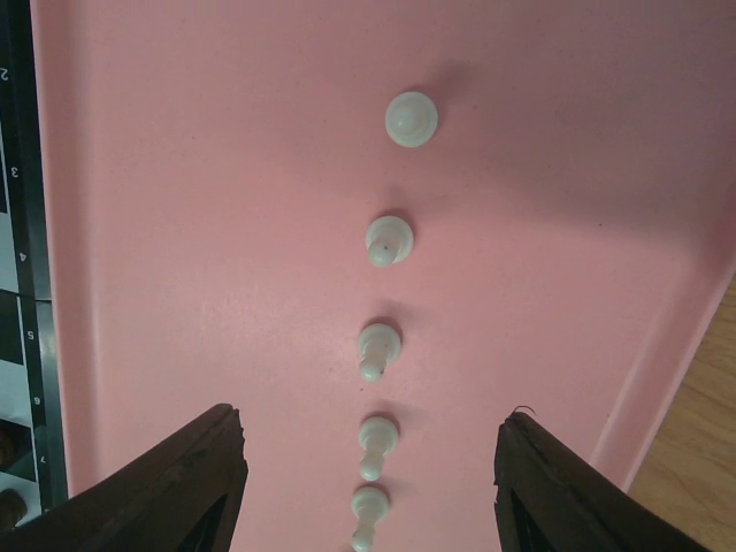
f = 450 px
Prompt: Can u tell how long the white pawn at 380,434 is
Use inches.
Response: 0.9

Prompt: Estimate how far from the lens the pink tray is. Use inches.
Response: 6.1

